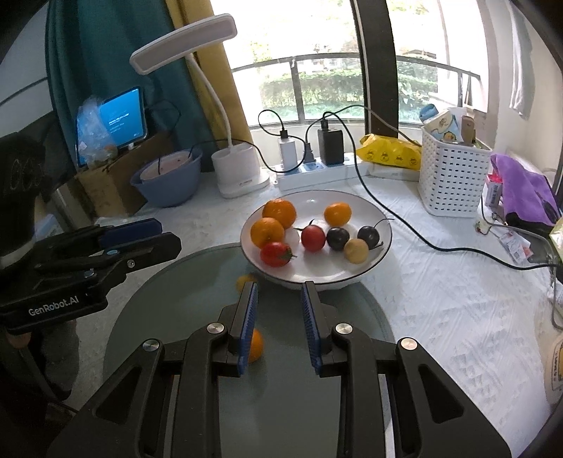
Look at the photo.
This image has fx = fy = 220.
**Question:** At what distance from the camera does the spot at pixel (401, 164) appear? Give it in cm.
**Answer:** 33.9 centimeters

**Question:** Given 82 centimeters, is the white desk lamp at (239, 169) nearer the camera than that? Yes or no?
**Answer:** yes

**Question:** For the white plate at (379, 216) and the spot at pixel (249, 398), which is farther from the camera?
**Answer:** the white plate at (379, 216)

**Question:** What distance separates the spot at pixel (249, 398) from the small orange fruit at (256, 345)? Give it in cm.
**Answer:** 4.9 centimeters

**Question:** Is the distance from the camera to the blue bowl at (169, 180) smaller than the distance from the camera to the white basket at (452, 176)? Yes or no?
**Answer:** no

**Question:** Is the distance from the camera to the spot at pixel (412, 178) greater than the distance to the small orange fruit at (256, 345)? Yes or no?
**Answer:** yes

